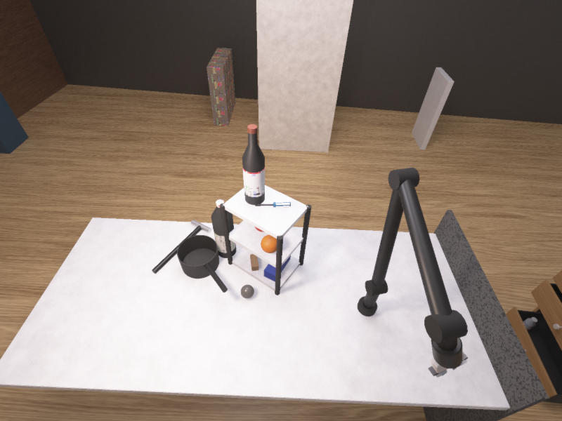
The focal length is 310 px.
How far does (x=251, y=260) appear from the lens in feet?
4.389

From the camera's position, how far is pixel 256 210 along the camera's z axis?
1.114 meters

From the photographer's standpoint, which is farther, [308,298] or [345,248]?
[345,248]

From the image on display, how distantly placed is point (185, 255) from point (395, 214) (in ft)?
3.036

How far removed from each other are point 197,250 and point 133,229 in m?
0.358

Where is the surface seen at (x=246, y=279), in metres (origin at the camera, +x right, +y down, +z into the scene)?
(-0.147, 0.299, 1.325)

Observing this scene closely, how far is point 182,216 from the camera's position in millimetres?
2508

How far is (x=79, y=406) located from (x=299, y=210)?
5.026 feet

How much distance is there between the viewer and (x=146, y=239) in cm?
146.3

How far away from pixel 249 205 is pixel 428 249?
0.628 metres

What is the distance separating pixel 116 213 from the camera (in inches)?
98.66

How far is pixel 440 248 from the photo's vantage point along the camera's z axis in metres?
1.487

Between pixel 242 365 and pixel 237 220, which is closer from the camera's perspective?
pixel 242 365

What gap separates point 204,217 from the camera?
250.5 centimetres

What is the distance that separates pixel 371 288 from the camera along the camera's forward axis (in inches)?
43.51

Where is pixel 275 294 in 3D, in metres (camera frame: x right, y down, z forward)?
(-0.022, 0.349, 1.276)

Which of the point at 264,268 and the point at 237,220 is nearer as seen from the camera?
the point at 264,268
